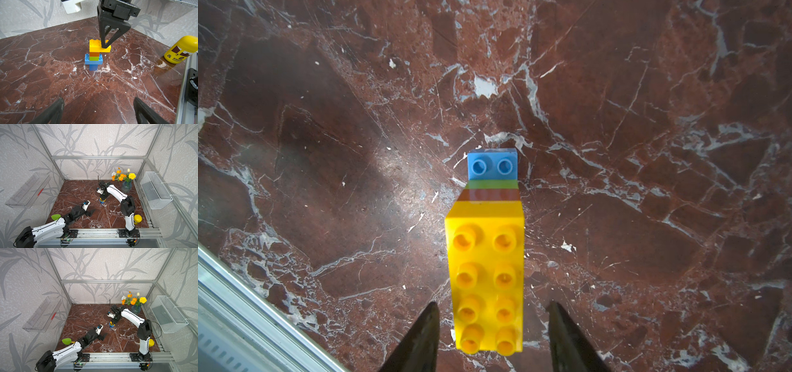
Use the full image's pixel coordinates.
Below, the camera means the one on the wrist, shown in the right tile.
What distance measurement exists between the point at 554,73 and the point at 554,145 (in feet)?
0.17

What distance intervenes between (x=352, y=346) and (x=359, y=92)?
0.28 metres

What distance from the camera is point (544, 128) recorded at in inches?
7.35

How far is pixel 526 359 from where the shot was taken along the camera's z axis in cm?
25.5

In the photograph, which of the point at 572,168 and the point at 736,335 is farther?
the point at 736,335

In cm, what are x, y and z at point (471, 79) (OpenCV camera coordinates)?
(-2.0, -8.2, 17.9)

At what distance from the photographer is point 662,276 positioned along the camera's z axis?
8.61 inches

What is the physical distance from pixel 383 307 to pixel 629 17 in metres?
0.34

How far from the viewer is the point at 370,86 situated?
18.4cm

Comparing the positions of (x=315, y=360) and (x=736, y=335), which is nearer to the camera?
(x=736, y=335)

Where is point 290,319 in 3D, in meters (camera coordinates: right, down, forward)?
(-0.246, 0.149, 0.257)

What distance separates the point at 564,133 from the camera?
187 millimetres

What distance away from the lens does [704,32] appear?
0.16 metres

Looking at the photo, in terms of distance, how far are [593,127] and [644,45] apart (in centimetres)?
6.5

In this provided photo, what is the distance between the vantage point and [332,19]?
0.17 m

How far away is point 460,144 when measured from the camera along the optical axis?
194mm

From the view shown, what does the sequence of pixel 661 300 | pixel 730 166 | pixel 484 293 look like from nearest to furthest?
pixel 484 293, pixel 730 166, pixel 661 300
